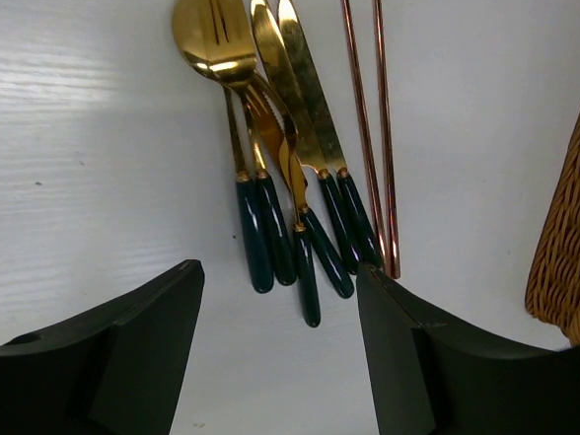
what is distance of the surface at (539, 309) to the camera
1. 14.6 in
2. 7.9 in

1

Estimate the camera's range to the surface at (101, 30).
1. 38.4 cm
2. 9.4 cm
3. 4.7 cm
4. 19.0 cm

4

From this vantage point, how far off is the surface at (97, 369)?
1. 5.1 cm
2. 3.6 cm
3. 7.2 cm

3

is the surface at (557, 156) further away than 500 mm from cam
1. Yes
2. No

2

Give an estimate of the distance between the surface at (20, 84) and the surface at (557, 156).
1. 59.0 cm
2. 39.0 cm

2

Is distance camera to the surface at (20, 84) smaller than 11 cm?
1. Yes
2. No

2

